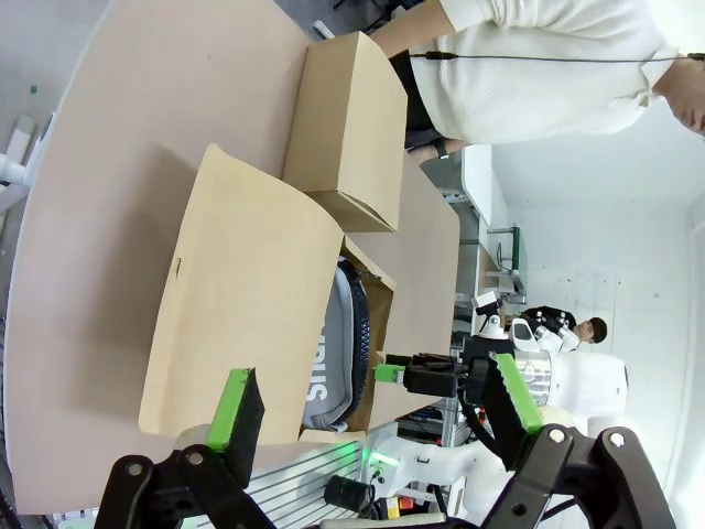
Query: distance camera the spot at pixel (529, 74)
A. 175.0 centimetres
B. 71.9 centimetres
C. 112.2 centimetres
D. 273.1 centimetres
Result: B
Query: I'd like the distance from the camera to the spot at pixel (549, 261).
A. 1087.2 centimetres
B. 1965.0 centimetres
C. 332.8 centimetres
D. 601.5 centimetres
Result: C
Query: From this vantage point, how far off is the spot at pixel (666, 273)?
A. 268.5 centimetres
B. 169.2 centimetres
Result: A
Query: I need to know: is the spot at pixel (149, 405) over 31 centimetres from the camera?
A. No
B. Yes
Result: A
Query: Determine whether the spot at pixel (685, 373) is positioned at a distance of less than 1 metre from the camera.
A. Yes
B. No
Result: B
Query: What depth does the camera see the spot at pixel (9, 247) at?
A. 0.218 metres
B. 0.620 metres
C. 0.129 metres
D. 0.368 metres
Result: A
